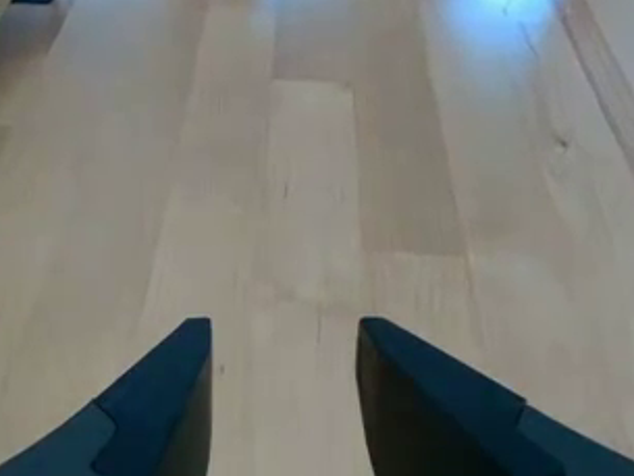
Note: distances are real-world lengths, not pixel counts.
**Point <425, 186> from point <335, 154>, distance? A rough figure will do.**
5 centimeters.

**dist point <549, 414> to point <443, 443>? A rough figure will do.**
21 centimeters.

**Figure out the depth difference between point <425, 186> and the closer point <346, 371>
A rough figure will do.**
8 centimeters.

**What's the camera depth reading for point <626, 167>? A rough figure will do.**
37 centimeters.

